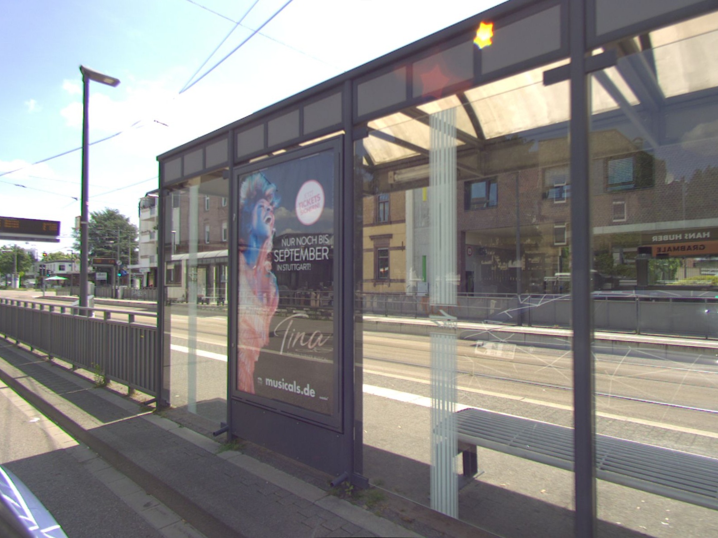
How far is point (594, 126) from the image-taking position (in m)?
1.83

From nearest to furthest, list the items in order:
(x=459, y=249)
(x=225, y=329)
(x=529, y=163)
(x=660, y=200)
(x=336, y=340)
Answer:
1. (x=459, y=249)
2. (x=529, y=163)
3. (x=336, y=340)
4. (x=225, y=329)
5. (x=660, y=200)

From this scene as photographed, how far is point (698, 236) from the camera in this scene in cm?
2297

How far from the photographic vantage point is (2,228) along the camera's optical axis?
44.5 ft

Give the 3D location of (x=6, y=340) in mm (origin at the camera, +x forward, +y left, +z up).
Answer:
(10754, 8317, -1652)

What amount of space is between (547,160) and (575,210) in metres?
2.09

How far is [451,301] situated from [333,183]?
1086mm

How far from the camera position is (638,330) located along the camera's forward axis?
11250 mm

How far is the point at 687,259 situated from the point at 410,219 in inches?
1455

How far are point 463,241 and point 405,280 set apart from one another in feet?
1.35

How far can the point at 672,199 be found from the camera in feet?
61.6

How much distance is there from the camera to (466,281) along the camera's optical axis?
229 cm

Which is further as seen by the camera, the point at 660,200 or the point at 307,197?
the point at 660,200

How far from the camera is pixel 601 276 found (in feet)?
5.83

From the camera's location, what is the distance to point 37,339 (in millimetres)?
8232

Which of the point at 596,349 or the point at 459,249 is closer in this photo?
the point at 459,249

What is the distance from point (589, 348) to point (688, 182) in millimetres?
13009

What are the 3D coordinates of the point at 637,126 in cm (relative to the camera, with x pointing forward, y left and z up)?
(329, -208, 104)

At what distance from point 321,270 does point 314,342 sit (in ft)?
31.4

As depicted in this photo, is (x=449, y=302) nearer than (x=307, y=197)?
Yes

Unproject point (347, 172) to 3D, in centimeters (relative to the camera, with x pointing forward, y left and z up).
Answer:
(278, 7, 59)

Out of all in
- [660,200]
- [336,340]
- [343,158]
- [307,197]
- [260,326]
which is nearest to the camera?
[343,158]

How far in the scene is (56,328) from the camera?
7.50m
